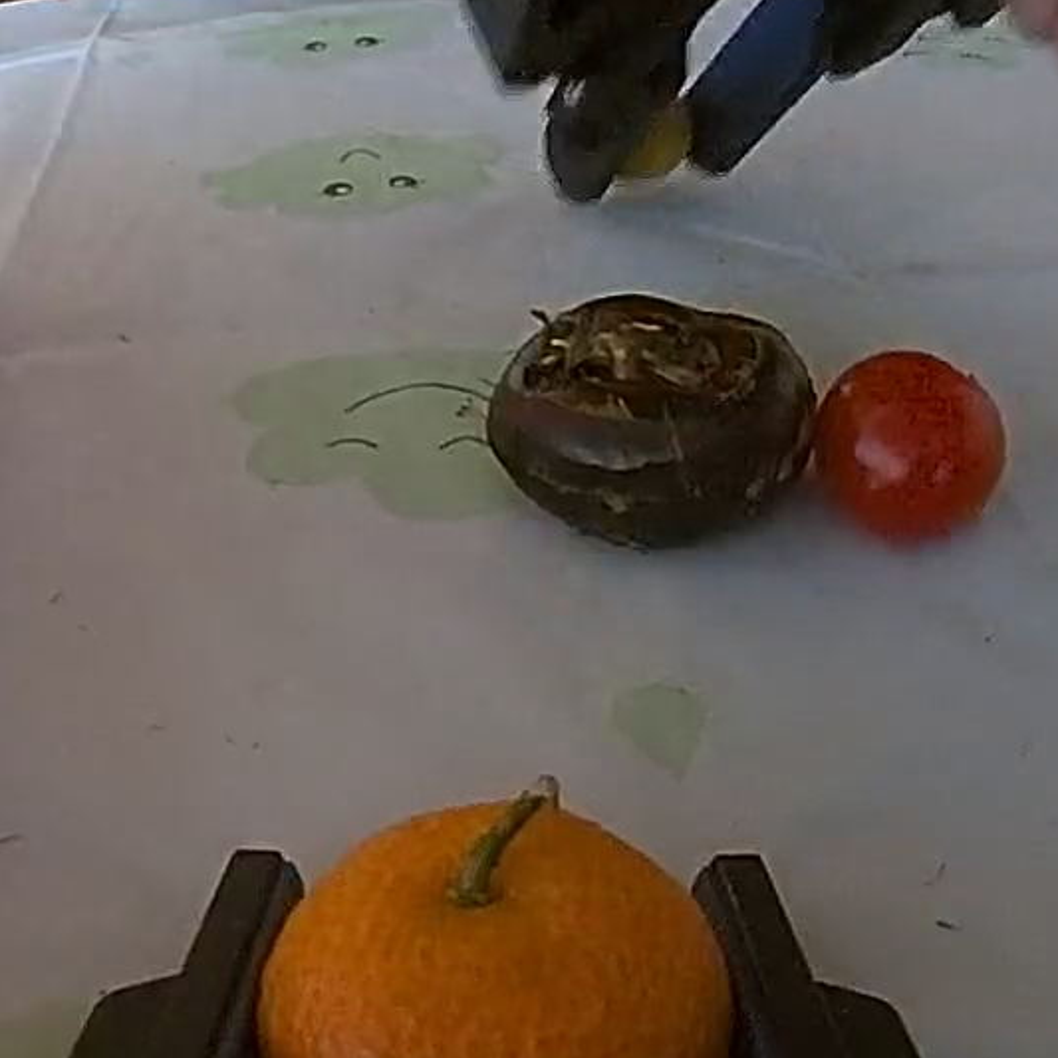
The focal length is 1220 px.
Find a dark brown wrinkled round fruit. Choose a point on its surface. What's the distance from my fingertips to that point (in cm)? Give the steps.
Where the fingertips would meet: pixel (491, 887), depth ≈ 13.1 cm
Dark brown wrinkled round fruit: pixel (644, 417), depth ≈ 15.9 cm
Ahead = object depth − fingertip depth = 15.9 − 13.1 = 2.8 cm
Right of the fingertips ≈ 2.0 cm
Down from the fingertips ≈ -5.5 cm
Distance = √(ahead² + right² + down²) = √(2.8² + 2.0² + (-5.5)²) = 6.5 cm
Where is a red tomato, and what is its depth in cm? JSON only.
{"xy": [908, 435], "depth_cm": 16.0}
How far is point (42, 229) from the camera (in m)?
0.25
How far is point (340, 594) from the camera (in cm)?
16.2
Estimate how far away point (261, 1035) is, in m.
0.09
